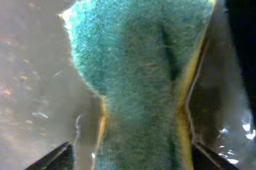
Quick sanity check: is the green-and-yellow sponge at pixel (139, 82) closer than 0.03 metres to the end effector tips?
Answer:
no
